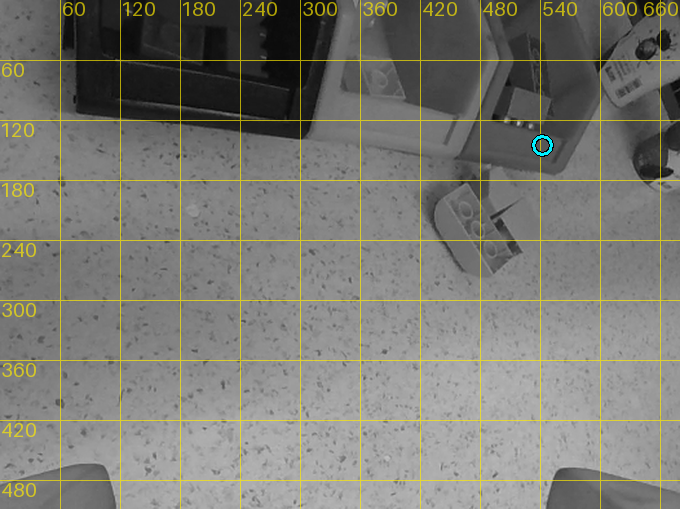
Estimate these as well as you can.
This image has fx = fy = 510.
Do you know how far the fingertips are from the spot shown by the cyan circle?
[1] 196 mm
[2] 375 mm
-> 2
